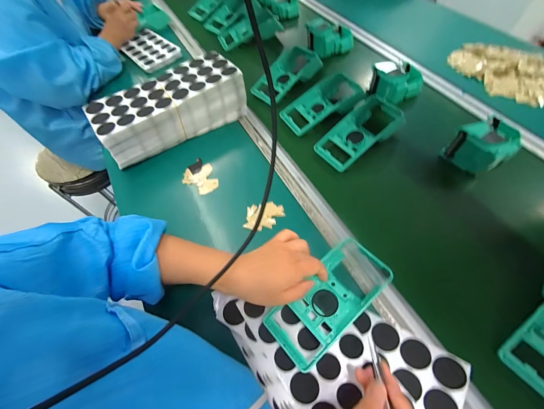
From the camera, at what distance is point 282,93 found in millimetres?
619

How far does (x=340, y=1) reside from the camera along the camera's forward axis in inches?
36.24

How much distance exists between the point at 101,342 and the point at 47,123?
0.740 meters

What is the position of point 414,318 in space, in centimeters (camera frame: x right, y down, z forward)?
(20.0, 15.9, 35.4)

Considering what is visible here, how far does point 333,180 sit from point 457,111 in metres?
0.355

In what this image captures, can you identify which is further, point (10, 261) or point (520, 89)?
point (520, 89)

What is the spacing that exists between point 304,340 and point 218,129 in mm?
458

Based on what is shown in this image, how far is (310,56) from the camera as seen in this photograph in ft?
2.099

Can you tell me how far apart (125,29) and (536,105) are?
3.508 feet

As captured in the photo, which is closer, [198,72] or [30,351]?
[30,351]

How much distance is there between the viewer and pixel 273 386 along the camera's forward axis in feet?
1.050

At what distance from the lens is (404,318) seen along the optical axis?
35.2 cm

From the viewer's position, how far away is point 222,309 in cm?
36.1

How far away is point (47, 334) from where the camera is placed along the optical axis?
0.612ft

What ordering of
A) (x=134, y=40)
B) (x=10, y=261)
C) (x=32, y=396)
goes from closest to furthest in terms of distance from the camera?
(x=32, y=396) < (x=10, y=261) < (x=134, y=40)

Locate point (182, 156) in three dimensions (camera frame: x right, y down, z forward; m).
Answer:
(-0.200, -0.108, 0.564)

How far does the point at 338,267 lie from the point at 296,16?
0.845 metres

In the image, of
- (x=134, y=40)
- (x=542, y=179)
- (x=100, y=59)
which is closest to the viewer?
(x=542, y=179)

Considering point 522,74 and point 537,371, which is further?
point 522,74

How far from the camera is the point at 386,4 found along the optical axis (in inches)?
34.05

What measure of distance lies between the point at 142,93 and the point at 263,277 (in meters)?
0.455

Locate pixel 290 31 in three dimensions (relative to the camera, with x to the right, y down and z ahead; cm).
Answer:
(6.0, -56.6, 82.9)

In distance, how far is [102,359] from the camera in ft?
0.672
